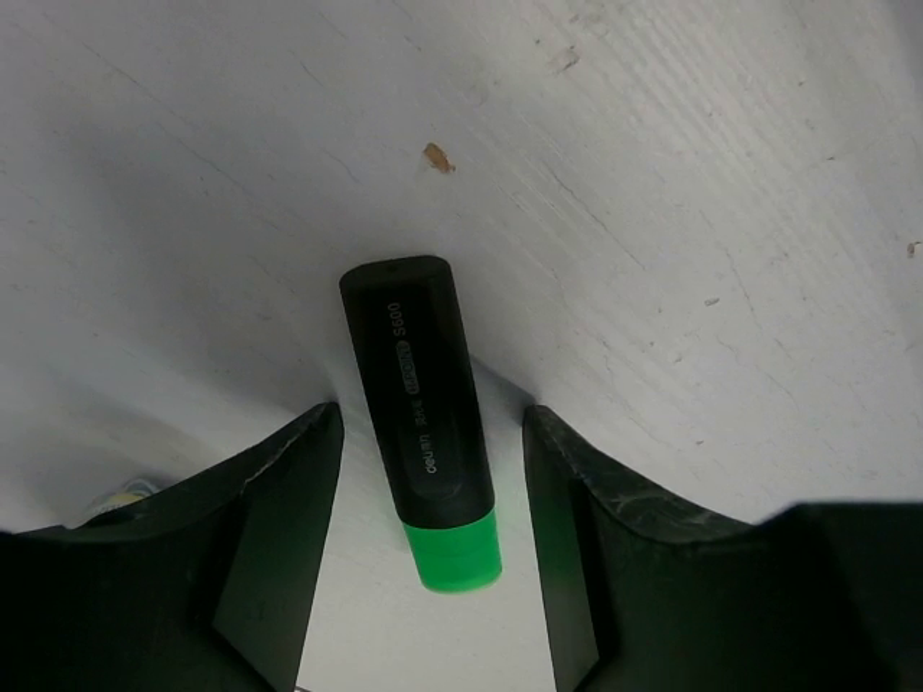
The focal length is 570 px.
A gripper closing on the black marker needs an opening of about 0.025 meters.
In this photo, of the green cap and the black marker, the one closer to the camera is the black marker.
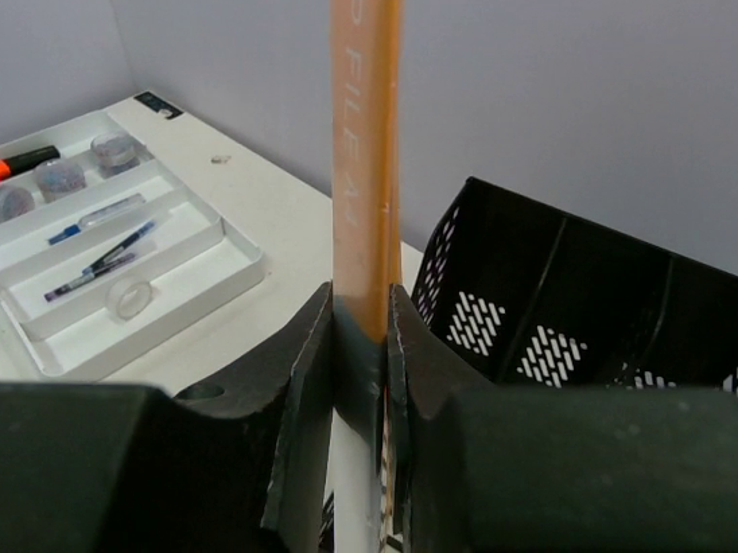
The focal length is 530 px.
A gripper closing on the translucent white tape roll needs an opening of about 0.047 meters.
